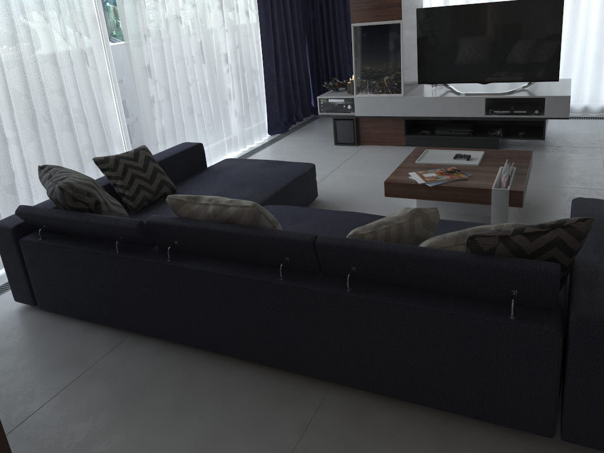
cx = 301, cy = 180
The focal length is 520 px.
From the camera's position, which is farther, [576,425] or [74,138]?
[74,138]

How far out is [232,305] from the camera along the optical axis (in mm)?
2126

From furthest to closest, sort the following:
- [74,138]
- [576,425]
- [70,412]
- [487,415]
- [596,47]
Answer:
[596,47] > [74,138] > [70,412] > [487,415] > [576,425]

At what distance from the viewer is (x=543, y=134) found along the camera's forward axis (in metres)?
4.51

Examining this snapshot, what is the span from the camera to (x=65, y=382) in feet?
7.30

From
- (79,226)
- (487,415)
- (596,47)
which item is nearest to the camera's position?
(487,415)

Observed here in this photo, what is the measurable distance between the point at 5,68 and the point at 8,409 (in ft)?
6.97

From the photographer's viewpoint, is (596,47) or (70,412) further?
(596,47)

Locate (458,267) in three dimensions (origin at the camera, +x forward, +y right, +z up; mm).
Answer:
(1703, 510, -286)

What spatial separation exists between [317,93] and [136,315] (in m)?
4.95

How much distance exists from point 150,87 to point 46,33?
940 mm

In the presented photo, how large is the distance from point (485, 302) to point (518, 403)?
0.33 metres

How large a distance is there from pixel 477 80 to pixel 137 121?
3.08 metres

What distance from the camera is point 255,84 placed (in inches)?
224

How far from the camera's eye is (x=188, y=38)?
4685mm

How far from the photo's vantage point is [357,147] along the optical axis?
5284 mm

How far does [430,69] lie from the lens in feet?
16.3

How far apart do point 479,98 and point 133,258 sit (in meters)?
3.48

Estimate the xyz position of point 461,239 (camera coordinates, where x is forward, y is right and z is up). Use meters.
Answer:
(1.86, 0.57, -0.21)

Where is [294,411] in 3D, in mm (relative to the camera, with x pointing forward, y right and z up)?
(1946, -30, -864)

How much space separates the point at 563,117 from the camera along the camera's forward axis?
173 inches

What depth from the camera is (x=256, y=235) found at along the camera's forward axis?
2038mm
